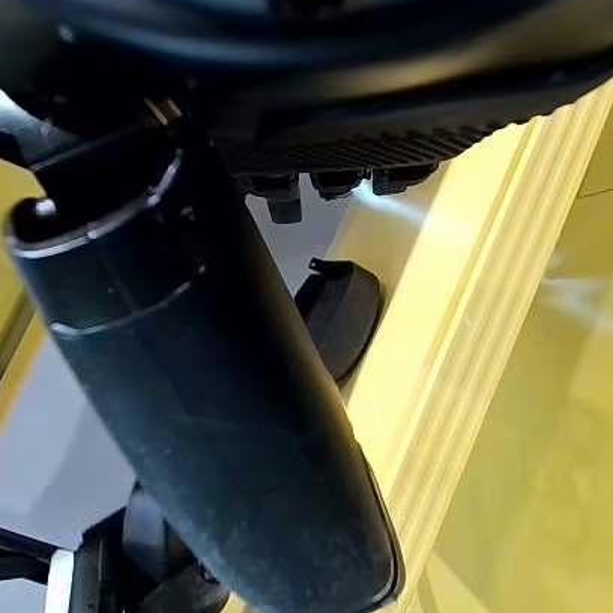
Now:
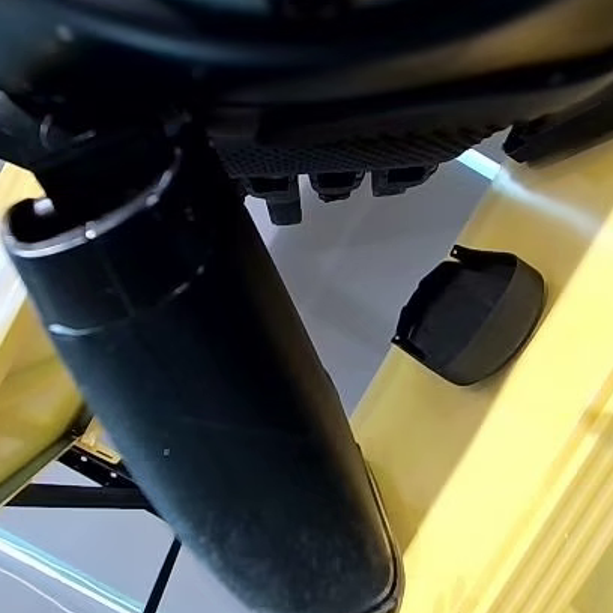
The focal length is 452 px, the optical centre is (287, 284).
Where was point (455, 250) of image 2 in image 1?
[314, 263]
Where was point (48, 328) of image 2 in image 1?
on the gripper
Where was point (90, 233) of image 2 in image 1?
on the gripper
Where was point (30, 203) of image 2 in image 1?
on the gripper
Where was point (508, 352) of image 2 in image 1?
[355, 351]
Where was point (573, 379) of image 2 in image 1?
[401, 367]
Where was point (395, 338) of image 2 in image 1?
hidden
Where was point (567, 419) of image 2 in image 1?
[396, 406]
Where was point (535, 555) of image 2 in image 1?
hidden
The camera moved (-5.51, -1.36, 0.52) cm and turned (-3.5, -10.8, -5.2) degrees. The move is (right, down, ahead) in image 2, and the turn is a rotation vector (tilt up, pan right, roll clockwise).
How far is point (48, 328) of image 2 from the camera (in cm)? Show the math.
Same point in image 1: it moves with the camera, so can't triangulate
Depth by eye ≈ 6.4 cm
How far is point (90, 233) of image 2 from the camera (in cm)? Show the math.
Same point in image 1: it moves with the camera, so can't triangulate
Depth by eye ≈ 5.5 cm
